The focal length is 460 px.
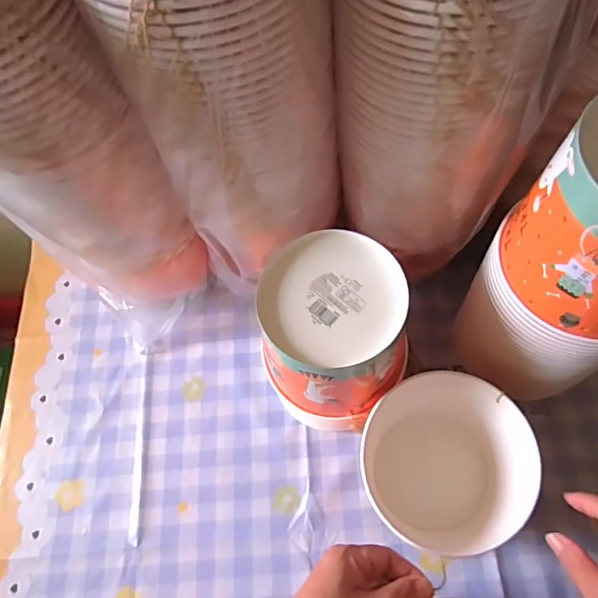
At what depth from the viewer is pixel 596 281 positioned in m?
0.317

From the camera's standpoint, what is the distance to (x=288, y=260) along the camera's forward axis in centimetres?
42.7

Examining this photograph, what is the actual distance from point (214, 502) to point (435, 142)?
1.517 ft

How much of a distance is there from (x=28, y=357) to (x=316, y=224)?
0.456 m

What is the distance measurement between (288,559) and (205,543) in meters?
0.099

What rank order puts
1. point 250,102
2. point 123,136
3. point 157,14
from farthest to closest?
point 123,136
point 250,102
point 157,14

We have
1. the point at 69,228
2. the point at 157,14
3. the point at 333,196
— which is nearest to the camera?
the point at 157,14

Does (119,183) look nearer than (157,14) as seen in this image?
No

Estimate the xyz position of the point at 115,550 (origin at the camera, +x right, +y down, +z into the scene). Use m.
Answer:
(-0.213, 0.295, 0.542)

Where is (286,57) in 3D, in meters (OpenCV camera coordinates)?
(-0.007, -0.155, 0.311)

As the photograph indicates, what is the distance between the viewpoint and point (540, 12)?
272 mm

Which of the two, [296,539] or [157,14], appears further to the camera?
[296,539]

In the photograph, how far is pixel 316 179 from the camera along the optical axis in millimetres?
440

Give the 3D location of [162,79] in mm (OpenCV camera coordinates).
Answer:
(-88, -143, 322)

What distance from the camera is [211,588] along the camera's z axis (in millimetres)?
513

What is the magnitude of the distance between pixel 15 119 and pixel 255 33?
0.566ft

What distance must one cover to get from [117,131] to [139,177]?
0.164 ft

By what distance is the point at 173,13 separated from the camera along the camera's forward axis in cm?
27.9

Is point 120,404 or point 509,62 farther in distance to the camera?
point 120,404

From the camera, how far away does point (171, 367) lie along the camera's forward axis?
2.095 feet

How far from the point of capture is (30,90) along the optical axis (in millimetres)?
324

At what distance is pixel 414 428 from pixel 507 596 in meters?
0.202

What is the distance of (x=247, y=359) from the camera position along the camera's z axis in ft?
2.057
